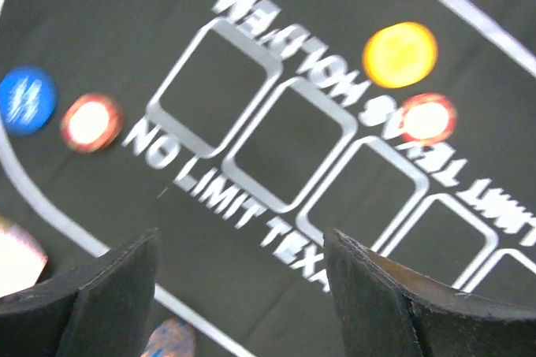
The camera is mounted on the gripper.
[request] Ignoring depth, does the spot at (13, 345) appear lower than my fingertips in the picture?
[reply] Yep
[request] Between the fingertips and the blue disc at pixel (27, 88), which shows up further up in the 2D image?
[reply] The blue disc at pixel (27, 88)
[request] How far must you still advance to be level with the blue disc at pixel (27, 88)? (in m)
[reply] 0.177m
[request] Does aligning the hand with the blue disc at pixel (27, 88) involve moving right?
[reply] Nope
